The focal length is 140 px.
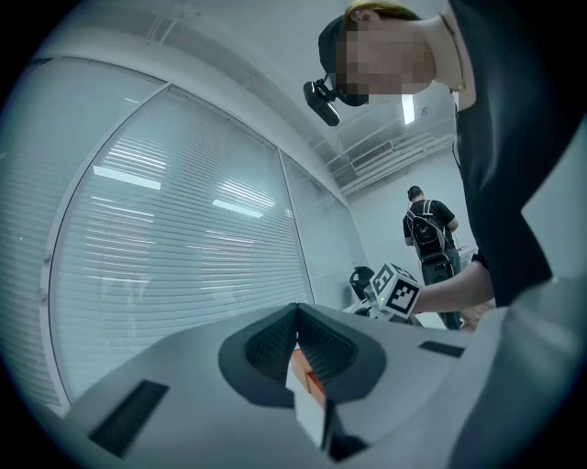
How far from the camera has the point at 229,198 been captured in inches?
24.66

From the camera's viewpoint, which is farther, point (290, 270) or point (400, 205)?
point (400, 205)

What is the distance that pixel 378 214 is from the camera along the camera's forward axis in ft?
8.20

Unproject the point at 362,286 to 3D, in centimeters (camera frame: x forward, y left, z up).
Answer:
(99.6, -54.9, -41.8)

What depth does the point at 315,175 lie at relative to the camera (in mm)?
1803

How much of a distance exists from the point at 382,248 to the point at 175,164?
114.24 inches

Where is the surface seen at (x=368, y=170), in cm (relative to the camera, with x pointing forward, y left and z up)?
(233.4, -142.9, 121.5)

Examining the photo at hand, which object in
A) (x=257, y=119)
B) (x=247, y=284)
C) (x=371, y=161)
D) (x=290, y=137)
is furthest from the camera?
(x=371, y=161)

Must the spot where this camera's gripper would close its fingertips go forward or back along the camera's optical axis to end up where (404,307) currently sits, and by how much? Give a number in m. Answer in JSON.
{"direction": "forward", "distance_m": 0.079}

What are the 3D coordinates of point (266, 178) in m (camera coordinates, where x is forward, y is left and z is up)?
(0.927, 0.192, 0.395)

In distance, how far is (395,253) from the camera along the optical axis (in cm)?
215.0

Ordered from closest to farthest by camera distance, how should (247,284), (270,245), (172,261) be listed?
(172,261) → (247,284) → (270,245)

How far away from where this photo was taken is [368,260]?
2.40 meters

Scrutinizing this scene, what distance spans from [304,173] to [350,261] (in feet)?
3.97

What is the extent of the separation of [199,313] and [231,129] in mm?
1134

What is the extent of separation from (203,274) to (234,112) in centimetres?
120.7

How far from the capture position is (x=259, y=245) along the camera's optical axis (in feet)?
2.19

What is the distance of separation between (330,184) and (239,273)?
2221mm

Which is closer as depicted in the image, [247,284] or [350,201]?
[247,284]

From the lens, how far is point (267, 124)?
1.25 m

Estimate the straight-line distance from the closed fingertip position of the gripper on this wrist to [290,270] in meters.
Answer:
0.68

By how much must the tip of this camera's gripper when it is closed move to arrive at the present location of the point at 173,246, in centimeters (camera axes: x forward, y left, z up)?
(26.1, 40.2, 1.1)

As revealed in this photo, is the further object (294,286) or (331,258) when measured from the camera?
(331,258)

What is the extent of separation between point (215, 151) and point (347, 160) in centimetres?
282.7

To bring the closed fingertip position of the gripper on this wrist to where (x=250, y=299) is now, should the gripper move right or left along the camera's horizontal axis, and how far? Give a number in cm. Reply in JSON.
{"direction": "left", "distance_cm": 18.5}

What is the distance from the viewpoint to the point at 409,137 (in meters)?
1.90

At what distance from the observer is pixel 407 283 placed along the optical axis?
191 mm
